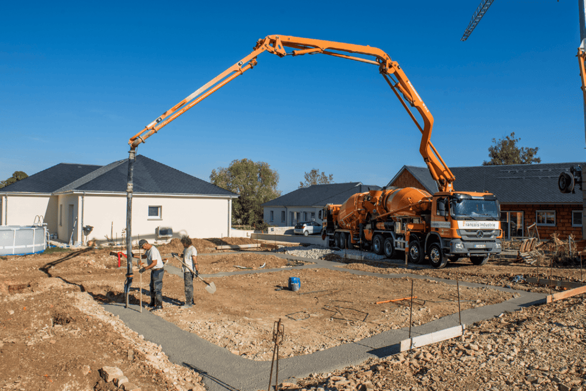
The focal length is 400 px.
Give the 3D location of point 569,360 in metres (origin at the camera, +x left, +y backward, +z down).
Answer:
(-4.04, -5.90, 2.41)

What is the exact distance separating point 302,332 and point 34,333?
4591 mm

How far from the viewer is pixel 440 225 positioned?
16516 millimetres

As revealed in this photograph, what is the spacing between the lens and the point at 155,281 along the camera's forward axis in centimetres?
919

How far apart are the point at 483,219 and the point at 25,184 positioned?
28.8 metres

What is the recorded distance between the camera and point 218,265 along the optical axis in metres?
17.4

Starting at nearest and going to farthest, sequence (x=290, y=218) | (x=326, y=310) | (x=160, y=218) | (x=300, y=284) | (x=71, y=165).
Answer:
1. (x=326, y=310)
2. (x=300, y=284)
3. (x=160, y=218)
4. (x=71, y=165)
5. (x=290, y=218)

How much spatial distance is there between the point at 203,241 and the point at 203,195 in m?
3.49

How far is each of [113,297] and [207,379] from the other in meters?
6.29

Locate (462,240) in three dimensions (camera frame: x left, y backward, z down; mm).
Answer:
(-6717, -16031, 1793)

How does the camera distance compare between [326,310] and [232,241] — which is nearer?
[326,310]

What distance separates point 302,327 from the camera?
7992mm

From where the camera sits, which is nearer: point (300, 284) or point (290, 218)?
point (300, 284)

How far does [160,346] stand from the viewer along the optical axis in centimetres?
671

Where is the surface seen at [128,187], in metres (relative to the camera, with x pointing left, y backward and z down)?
(4.01, -9.84, -0.20)

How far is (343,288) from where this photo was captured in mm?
12328

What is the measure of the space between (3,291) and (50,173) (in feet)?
74.5

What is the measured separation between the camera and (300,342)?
7.10 metres

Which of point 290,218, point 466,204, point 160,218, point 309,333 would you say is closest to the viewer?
point 309,333

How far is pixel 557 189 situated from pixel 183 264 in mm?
26964

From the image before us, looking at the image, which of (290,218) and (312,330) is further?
(290,218)

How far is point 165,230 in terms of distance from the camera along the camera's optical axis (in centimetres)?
2409

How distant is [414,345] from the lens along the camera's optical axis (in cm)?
643
